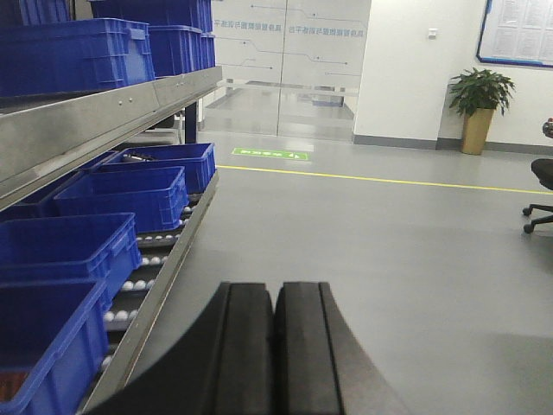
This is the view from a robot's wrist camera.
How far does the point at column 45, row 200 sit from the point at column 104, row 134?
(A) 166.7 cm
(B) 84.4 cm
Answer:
(B) 84.4 cm
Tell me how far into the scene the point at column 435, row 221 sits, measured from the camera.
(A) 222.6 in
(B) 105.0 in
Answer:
(B) 105.0 in
